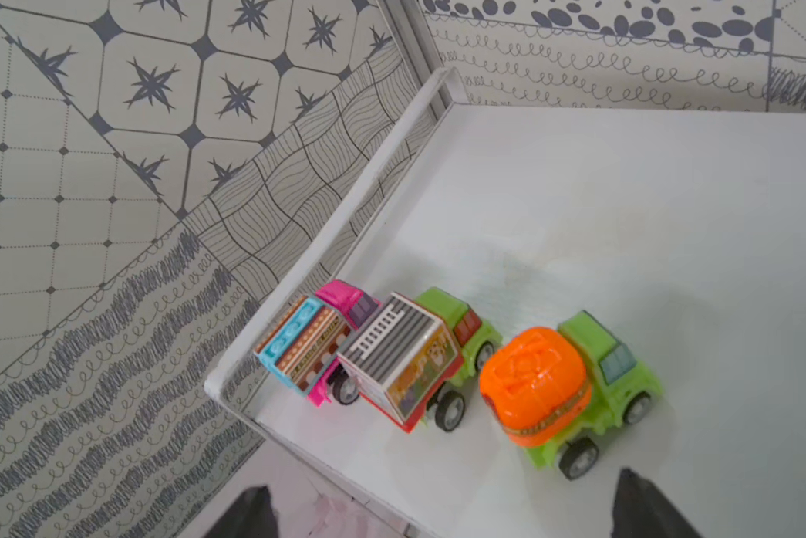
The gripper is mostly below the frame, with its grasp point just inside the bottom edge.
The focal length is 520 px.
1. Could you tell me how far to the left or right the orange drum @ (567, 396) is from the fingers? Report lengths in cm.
right by 3.4
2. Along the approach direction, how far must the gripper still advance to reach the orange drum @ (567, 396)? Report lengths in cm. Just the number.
4.4
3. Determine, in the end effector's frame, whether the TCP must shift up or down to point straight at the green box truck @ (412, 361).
down
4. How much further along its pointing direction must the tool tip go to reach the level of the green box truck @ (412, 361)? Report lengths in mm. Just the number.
64
